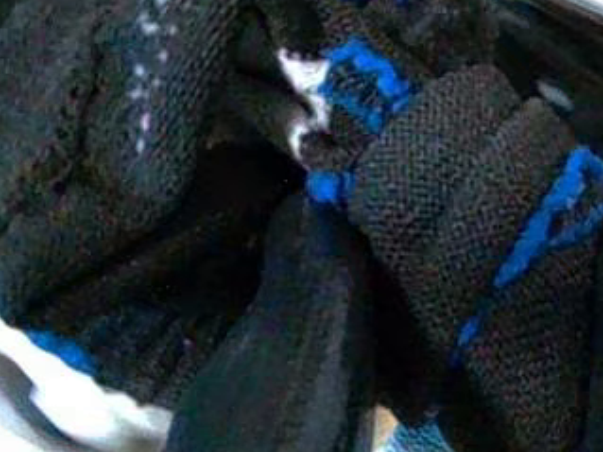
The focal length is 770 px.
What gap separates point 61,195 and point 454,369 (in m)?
0.04

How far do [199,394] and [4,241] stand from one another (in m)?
0.03

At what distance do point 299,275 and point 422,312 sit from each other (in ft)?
0.05

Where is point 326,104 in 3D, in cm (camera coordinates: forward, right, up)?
(8.3, 0.3, 1.3)

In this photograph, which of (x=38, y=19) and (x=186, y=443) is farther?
(x=38, y=19)

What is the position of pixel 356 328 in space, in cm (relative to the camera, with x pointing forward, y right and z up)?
(7.0, 0.5, -0.9)

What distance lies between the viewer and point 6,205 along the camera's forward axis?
0.275 ft

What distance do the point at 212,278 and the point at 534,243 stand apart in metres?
0.04

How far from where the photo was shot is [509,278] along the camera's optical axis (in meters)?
0.08

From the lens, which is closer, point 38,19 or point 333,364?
point 333,364

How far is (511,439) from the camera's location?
8.0cm

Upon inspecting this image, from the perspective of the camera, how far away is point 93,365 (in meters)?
0.09

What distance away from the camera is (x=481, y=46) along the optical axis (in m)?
0.09

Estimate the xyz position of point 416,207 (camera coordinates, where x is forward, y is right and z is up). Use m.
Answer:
(0.077, 0.012, 0.002)

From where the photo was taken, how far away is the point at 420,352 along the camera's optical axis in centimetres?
8.2

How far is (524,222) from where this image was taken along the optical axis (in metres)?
0.08

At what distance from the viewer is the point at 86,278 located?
0.282 feet

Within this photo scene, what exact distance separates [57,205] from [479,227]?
0.04 meters

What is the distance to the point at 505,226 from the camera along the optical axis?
0.247ft

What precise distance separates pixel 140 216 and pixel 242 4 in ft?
0.08
